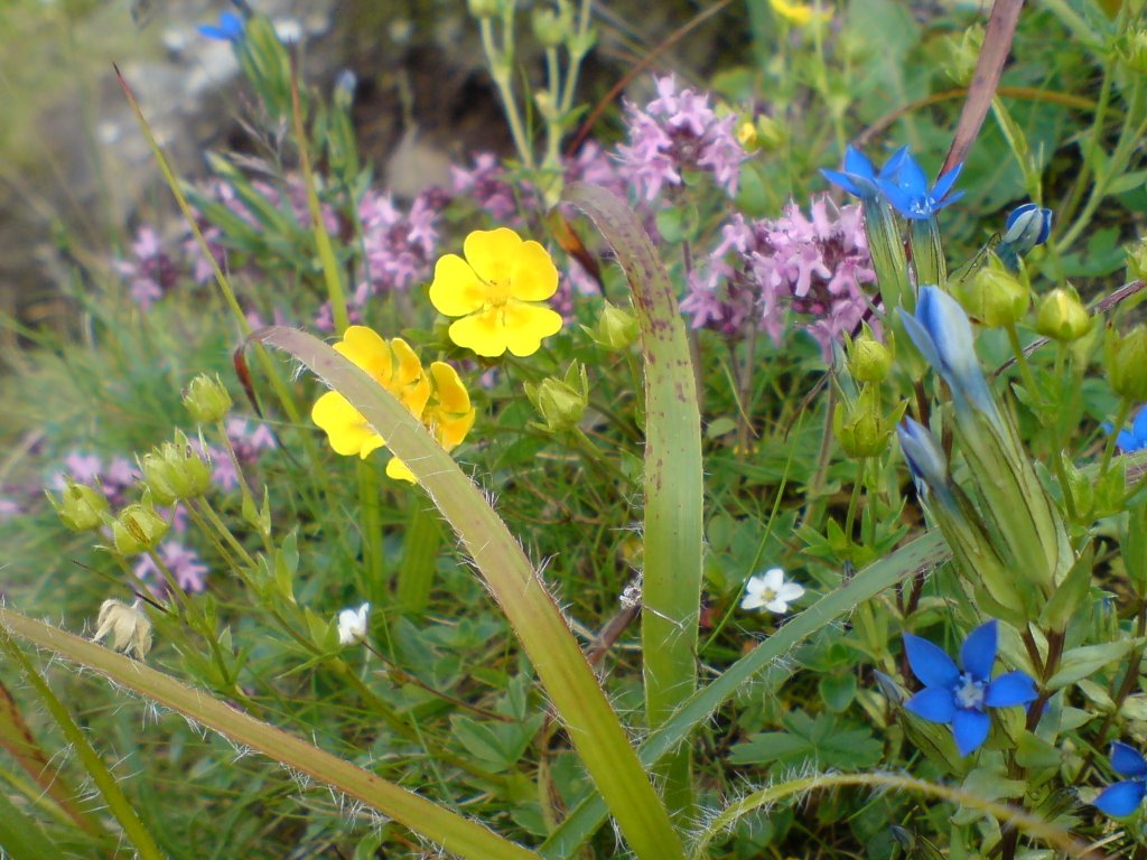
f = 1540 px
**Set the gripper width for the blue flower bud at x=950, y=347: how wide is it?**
0.006 m.

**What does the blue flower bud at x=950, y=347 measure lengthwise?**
0.017 m.

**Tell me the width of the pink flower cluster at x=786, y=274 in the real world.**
0.023 m.

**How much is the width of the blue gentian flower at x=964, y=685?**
0.015 m.

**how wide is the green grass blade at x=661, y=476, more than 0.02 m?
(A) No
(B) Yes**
A

